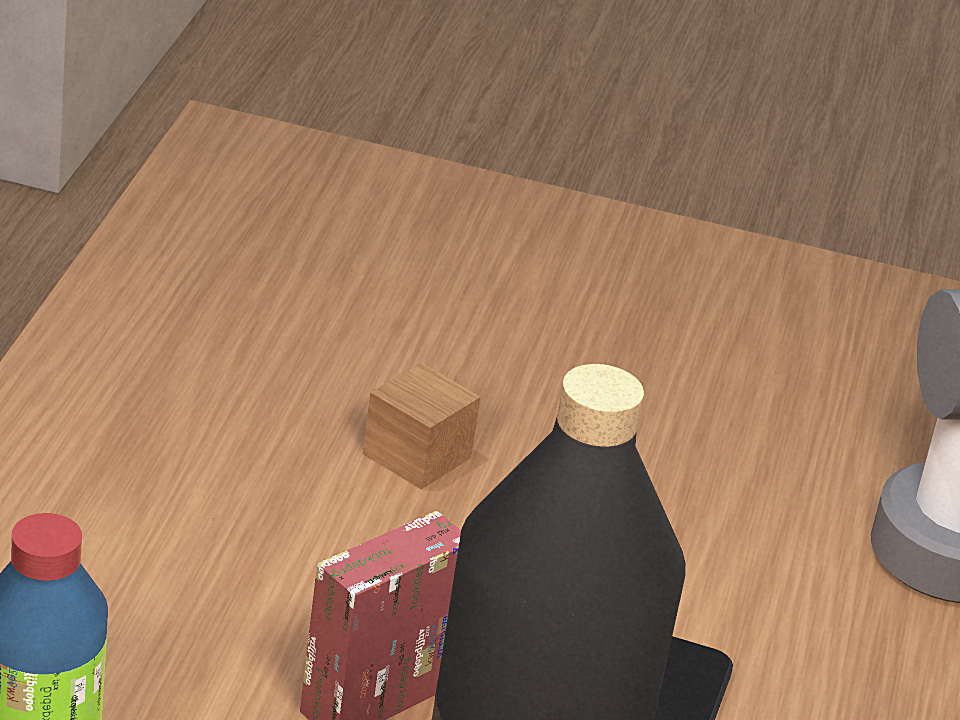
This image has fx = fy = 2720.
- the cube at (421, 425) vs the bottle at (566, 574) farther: The cube.
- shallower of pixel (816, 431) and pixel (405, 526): Pixel (405, 526).
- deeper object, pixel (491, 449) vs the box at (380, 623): Pixel (491, 449).
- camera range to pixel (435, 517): 1.28 metres.
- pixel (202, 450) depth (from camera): 1.46 metres.
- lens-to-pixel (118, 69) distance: 3.33 metres.
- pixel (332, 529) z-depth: 1.41 metres.
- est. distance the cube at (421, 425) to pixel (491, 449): 0.07 metres.
